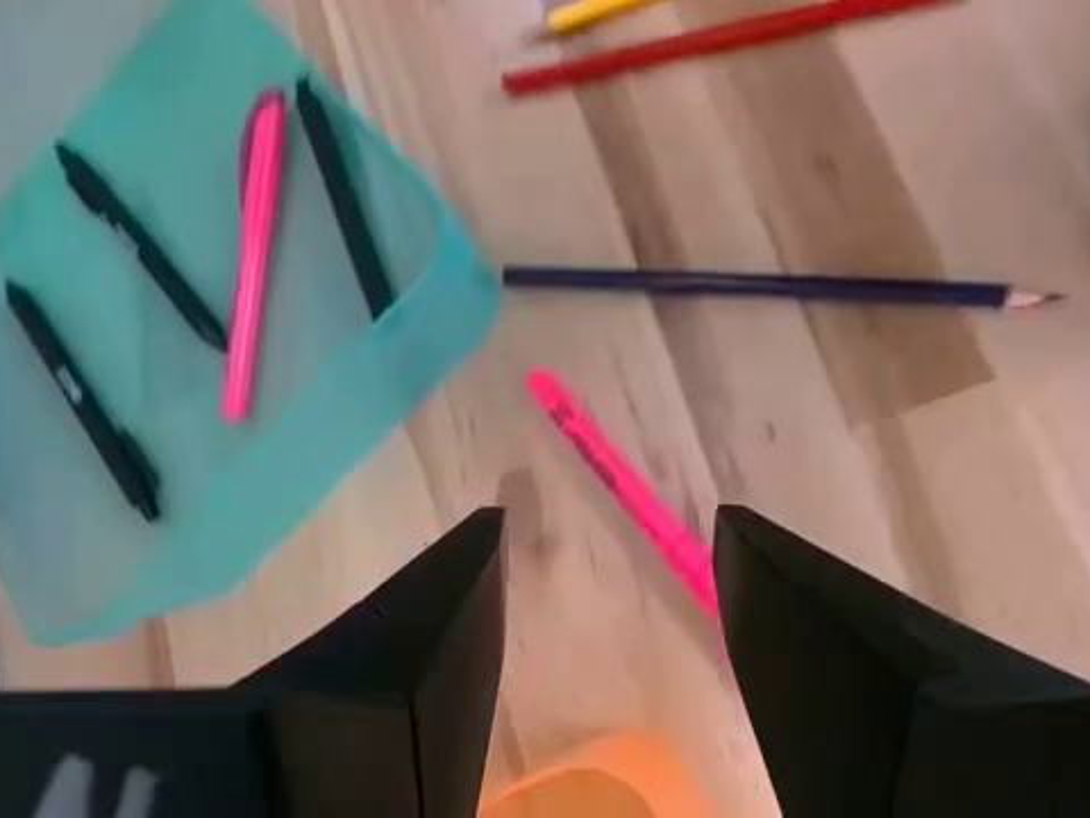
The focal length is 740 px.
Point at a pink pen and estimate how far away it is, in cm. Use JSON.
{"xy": [260, 173], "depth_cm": 29.7}
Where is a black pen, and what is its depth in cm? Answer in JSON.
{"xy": [114, 444], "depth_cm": 30.3}
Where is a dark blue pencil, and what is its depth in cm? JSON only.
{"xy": [664, 282], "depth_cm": 25.0}
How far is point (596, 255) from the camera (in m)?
0.260
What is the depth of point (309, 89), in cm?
30.3
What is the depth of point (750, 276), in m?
0.242
